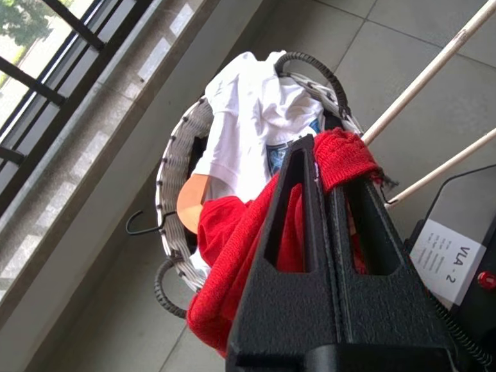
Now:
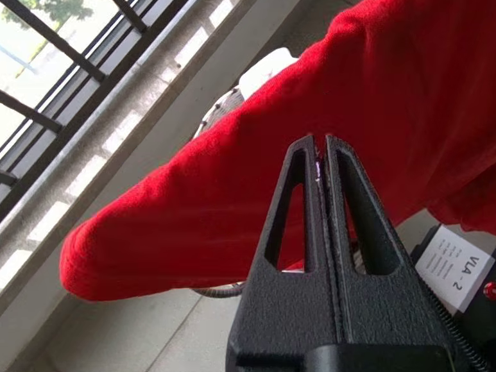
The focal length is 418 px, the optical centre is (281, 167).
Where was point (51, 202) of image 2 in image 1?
[21, 237]
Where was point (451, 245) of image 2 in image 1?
[440, 237]
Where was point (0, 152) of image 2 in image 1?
out of view
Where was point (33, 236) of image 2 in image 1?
[5, 275]
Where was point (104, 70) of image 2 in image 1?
[63, 93]
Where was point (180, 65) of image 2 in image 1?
[144, 79]
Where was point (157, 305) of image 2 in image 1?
[147, 330]
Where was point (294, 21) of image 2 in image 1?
[259, 23]
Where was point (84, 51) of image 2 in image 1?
[39, 76]
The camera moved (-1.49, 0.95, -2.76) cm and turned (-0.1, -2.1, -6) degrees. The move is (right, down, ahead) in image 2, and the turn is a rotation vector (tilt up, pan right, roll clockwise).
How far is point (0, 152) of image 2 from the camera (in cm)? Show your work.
Same point in image 1: out of view, so can't triangulate
Estimated depth: about 80.7 cm
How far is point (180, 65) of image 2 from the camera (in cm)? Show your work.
Same point in image 1: (144, 79)
Lens distortion: small
With the camera's turn undone = (144, 79) rotated by (0.1, 2.1, 6) degrees = (171, 66)
Parallax in x = 171 - 180 = -9 px, too small to triangulate
Estimated depth: about 86.5 cm
